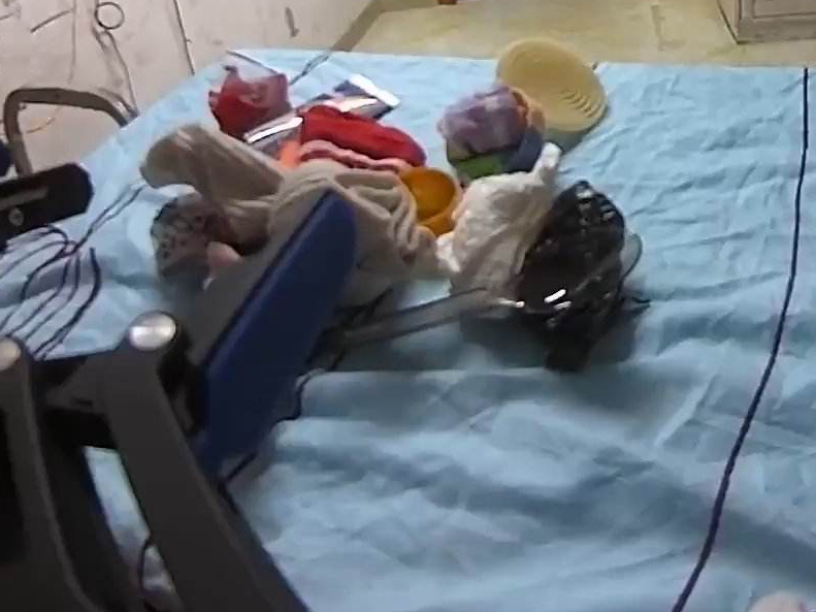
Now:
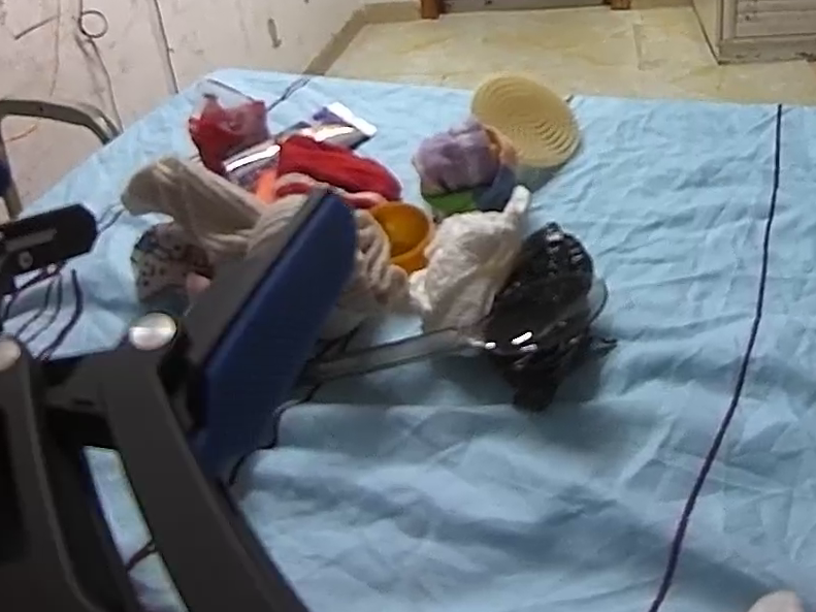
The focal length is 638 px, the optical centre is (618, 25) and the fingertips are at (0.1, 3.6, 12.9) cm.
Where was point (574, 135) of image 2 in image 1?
[600, 100]
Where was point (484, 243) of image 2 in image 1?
[514, 200]
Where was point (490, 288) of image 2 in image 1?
[521, 246]
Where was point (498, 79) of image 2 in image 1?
[523, 45]
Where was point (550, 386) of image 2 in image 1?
[584, 346]
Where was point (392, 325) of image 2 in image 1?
[420, 288]
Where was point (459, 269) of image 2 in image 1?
[488, 228]
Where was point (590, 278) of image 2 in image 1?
[623, 234]
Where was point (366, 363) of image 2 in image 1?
[393, 328]
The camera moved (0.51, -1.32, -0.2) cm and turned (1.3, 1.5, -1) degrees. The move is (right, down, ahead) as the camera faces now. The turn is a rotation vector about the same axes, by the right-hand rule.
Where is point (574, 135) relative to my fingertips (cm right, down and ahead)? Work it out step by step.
Match in image 1: (600, 100)
Lens distortion: small
Corrected for the turn = (600, 100) rotated by (-1.3, -1.5, 1) degrees = (582, 114)
Shift in y = 114 - 135 = -21 px
Pixels from centre = 114 - 25 = 89 px
Depth = (focal length × move down - pixels from centre × move ahead) / shift = (638 × (-1.32) - 89 × (-0.2)) / (-21) = (-842.16 - (-17.8)) / (-21) = -824.36 / (-21) = 39.3 cm
Right of the camera ≈ -2.8 cm
Down from the camera ≈ 6.9 cm
Offset = (right, down, depth) - fingertips = (-2.8, 6.9, 39.3) - (0.1, 3.6, 12.9) = (-2.9, 3.3, 26.4) cm
If I closed now, would that point be between the fingertips? no
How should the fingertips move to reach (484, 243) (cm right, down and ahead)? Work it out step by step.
Match in image 1: (514, 200)
Lens distortion: too large to triangulate
Depth ≈ 23.5 cm
Right of the camera ≈ -5.2 cm
Down from the camera ≈ 8.5 cm
Offset = (right, down, depth) - fingertips = (-5.2, 8.5, 23.5) - (0.1, 3.6, 12.9) = (-5.3, 4.9, 10.6) cm
If I closed now, would that point be between the fingertips? no
